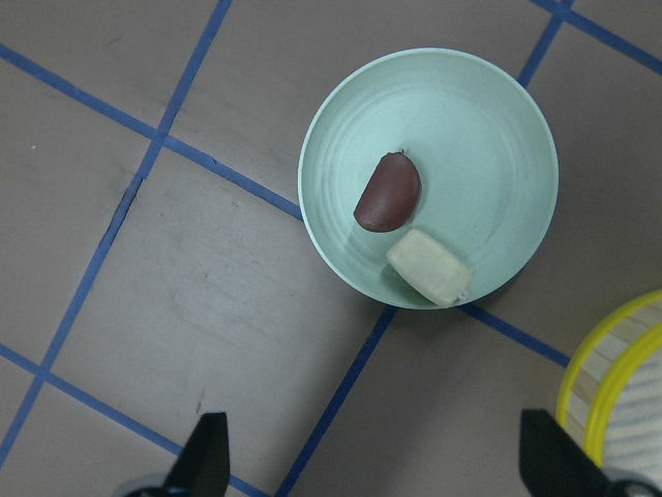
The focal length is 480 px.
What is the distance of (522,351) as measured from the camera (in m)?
0.403

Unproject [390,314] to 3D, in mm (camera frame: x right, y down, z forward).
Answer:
(47, 57, 406)

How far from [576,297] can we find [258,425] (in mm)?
293

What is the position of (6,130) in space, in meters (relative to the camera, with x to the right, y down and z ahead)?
(-0.282, -0.100, 0.408)

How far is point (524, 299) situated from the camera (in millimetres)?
398

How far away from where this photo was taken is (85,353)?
42.5 cm

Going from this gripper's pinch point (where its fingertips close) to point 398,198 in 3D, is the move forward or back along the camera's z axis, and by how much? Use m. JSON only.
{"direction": "forward", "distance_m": 0.192}

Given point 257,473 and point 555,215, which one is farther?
point 257,473

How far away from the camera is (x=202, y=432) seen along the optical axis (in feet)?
0.432

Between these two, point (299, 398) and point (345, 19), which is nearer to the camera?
point (345, 19)

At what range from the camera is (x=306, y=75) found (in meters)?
0.390

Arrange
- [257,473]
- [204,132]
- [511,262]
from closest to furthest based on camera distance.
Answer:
[511,262]
[204,132]
[257,473]

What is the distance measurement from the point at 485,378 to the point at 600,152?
20.7 cm

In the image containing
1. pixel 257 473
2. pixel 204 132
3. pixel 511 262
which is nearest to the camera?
pixel 511 262

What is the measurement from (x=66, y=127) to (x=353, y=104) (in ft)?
0.801

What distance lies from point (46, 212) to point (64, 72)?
0.120 meters

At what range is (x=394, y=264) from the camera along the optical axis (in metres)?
0.366

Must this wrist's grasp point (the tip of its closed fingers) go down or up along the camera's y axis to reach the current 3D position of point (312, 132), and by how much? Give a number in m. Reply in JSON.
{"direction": "up", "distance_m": 0.148}

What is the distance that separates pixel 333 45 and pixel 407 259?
18.3 centimetres

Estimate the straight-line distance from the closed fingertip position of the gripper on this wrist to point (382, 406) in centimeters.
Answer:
26.7

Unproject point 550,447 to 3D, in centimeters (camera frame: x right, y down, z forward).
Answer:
(5.6, 5.2, 12.5)

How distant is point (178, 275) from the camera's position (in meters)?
0.413

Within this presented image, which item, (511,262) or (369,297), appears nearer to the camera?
(511,262)

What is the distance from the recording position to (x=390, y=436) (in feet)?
1.366

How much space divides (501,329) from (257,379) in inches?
8.41

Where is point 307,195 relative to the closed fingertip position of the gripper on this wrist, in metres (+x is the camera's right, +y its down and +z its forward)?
(-0.034, -0.100, 0.219)

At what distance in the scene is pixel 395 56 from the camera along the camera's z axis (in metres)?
0.360
